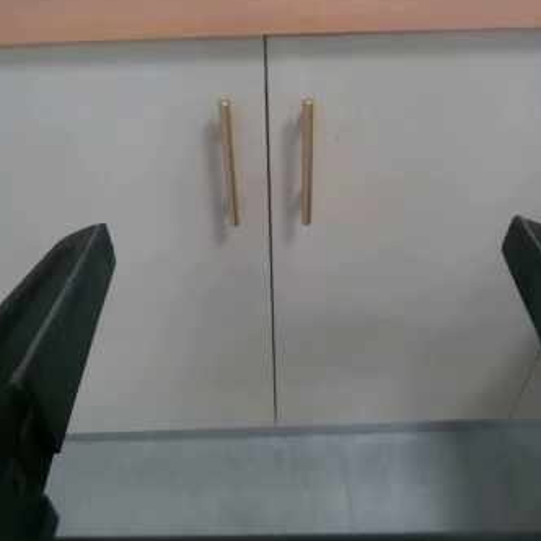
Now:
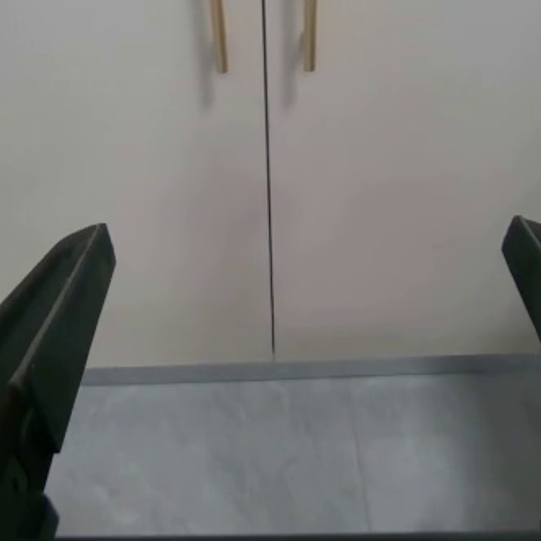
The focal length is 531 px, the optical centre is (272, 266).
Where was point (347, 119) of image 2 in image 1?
[338, 249]
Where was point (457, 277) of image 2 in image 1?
[434, 361]
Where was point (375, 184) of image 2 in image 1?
[362, 295]
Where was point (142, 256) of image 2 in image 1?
[162, 348]
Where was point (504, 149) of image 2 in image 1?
[470, 268]
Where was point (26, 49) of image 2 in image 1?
[71, 202]
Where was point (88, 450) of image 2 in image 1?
[112, 502]
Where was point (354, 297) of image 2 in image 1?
[345, 376]
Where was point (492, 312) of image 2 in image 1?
[466, 386]
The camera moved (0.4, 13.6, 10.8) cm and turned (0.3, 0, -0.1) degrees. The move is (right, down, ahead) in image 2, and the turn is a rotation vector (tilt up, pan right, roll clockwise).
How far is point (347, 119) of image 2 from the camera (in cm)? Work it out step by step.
In image 1: (338, 249)
Lens distortion: small
Corrected for the turn = (338, 249) rotated by (-0.3, 0, 0.1) degrees = (338, 252)
Disparity in y = 252 - 119 = 133 px
Pixels from centre = 252 - 266 = -14 px
Depth = (focal length × move down - pixels from centre × move ahead) / disparity = (531 × 13.6 - (-14) × 10.8) / 133 = (7221.6 - (-151.2)) / 133 = 7372.8 / 133 = 55.4 cm
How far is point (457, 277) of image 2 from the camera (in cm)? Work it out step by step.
In image 1: (434, 361)
Lens distortion: small
Corrected for the turn = (434, 361) rotated by (-0.3, 0, 0.1) degrees = (434, 364)
Disparity in y = 364 - 277 = 87 px
Pixels from centre = 364 - 266 = 98 px
Depth = (focal length × move down - pixels from centre × move ahead) / disparity = (531 × 13.6 - 98 × 10.8) / 87 = (7221.6 - 1058.4) / 87 = 6163.2 / 87 = 70.8 cm
